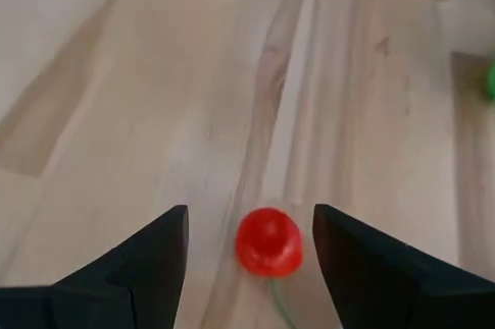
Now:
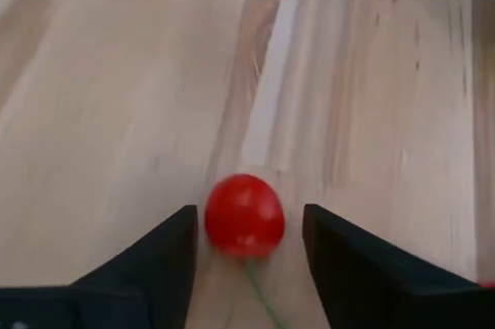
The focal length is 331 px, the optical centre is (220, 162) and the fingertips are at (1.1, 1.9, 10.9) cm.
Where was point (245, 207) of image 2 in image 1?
[269, 236]
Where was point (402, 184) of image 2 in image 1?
[398, 216]
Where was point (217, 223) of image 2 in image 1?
[246, 248]
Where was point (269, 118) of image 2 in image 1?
[285, 158]
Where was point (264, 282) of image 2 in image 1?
[286, 299]
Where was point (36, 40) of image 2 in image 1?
[82, 86]
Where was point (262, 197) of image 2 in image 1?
[283, 227]
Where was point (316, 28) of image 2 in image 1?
[322, 78]
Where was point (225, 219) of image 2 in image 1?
[253, 245]
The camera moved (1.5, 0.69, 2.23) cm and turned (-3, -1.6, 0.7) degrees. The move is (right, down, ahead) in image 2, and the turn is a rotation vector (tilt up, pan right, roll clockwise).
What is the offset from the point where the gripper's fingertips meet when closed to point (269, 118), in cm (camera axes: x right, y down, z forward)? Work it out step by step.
Match in image 1: (285, 158)
Lens distortion: small
Without the rotation = (285, 158) rotated by (3, 1.6, -0.7) degrees = (295, 140)
Disparity in x = 295 − 269 = 26 px
Pixels from centre = 295 − 220 = 75 px
Depth = (focal length × move right − pixels from centre × move ahead) / disparity = (331 × 1.5 − 75 × 2.23) / 26 = (496.5 − 167.25) / 26 = 329.25 / 26 = 12.7 cm
Right of the camera = (x − centre x) × depth / focal length = (269 − 220) × 12.7 / 331 = 1.9 cm
Down from the camera = (y − centre y) × depth / focal length = (118 − 162) × 12.7 / 331 = -1.7 cm
From the fingertips = (right, down, depth) − fingertips = (1.9, -1.7, 12.7) − (1.1, 1.9, 10.9) = (0.8, -3.6, 1.8) cm
Between the fingers? no
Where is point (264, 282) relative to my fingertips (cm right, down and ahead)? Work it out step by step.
Match in image 1: (286, 299)
Lens distortion: small
Without the rotation = (286, 299) rotated by (3, 1.6, -0.7) degrees = (296, 279)
Disparity in x = 296 − 264 = 32 px
Pixels from centre = 296 − 220 = 76 px
Depth = (focal length × move right − pixels from centre × move ahead) / disparity = (331 × 1.5 − 76 × 2.23) / 32 = (496.5 − 169.48) / 32 = 327.02 / 32 = 10.2 cm
Right of the camera = (x − centre x) × depth / focal length = (264 − 220) × 10.2 / 331 = 1.4 cm
Down from the camera = (y − centre y) × depth / focal length = (282 − 162) × 10.2 / 331 = 3.7 cm
From the fingertips = (right, down, depth) − fingertips = (1.4, 3.7, 10.2) − (1.1, 1.9, 10.9) = (0.3, 1.8, -0.7) cm
Between the fingers? maybe
